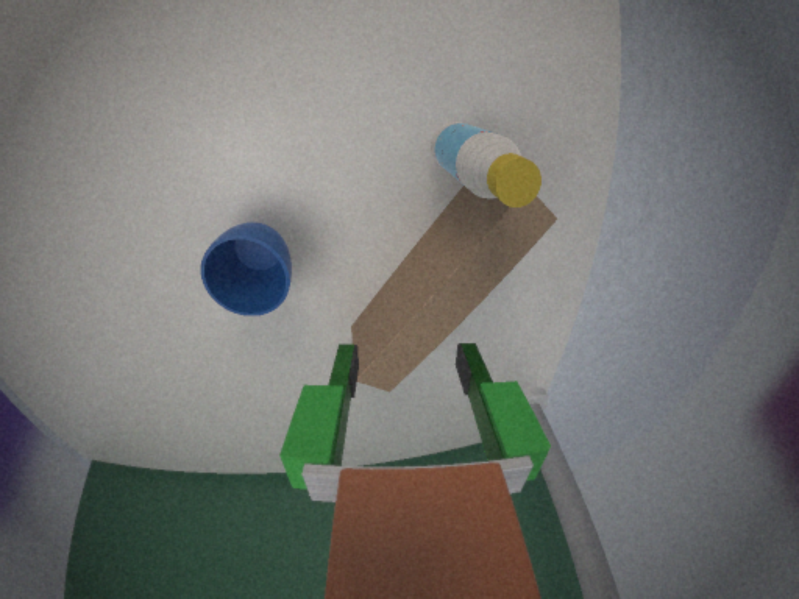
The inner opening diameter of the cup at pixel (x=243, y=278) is 73 mm.
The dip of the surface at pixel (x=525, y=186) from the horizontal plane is 0 deg.
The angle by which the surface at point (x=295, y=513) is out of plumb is 0 deg.
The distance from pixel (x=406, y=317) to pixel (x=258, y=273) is 154 mm.
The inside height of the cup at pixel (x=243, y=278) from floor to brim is 53 mm.
